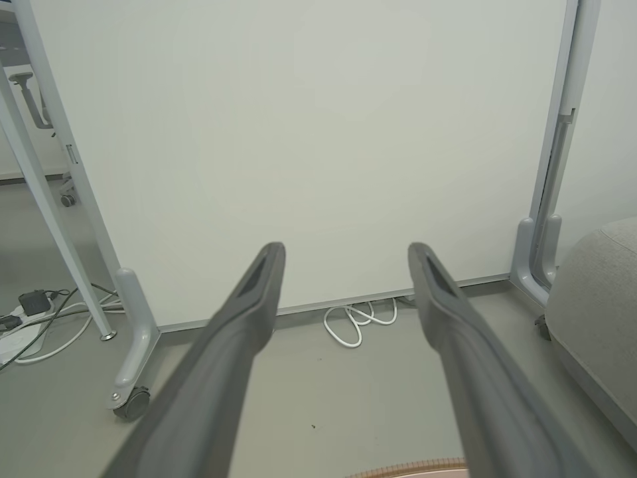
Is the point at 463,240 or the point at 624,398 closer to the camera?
the point at 624,398

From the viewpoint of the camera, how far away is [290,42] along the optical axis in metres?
0.575

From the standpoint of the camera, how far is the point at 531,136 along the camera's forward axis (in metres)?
0.674

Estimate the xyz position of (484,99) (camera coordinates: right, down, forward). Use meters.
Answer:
(0.350, -0.295, 0.634)

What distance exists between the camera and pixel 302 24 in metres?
0.564

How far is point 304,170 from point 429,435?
0.562m

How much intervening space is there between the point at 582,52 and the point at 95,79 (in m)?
0.957

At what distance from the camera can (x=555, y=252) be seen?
82.5 centimetres

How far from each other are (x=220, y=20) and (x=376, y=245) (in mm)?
542

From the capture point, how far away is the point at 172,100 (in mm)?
611

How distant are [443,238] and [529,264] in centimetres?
29.3

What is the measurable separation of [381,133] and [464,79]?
0.200 metres

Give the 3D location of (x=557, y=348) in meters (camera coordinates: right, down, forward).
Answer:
(0.474, 0.218, 0.590)

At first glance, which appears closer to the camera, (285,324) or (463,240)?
(463,240)

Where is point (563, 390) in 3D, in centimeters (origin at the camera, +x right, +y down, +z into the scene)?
(49.6, 30.9, 60.0)

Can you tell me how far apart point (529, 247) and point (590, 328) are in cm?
35.7

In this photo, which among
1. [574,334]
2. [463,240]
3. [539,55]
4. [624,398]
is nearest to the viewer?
[624,398]

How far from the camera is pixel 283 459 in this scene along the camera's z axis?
579 millimetres

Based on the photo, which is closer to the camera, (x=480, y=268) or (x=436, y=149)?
(x=436, y=149)

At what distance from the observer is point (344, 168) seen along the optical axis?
682mm

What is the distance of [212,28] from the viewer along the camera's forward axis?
1.844 ft

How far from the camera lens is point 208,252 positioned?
29.51 inches

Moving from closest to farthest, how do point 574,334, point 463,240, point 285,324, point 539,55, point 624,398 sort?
point 624,398, point 574,334, point 539,55, point 463,240, point 285,324
